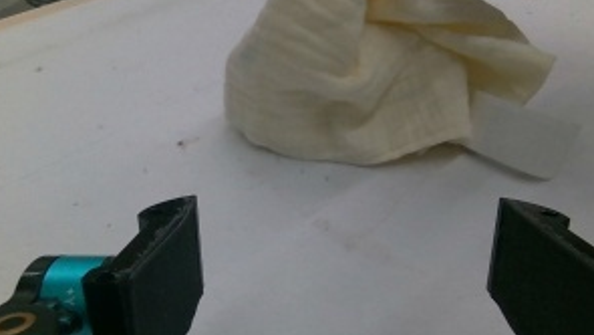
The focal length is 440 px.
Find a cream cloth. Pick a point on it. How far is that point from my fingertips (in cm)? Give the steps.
Where the fingertips would meet: pixel (341, 232), depth ≈ 11.4 cm
Cream cloth: pixel (371, 51), depth ≈ 21.8 cm
Ahead = object depth − fingertip depth = 21.8 − 11.4 = 10.4 cm
Right of the fingertips ≈ 2.4 cm
Down from the fingertips ≈ -8.3 cm
Straight-line distance = √(ahead² + right² + down²) = √(10.4² + 2.4² + (-8.3)²) = 13.5 cm
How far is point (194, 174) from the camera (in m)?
0.236
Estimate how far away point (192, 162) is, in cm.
24.3
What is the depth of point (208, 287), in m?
0.187
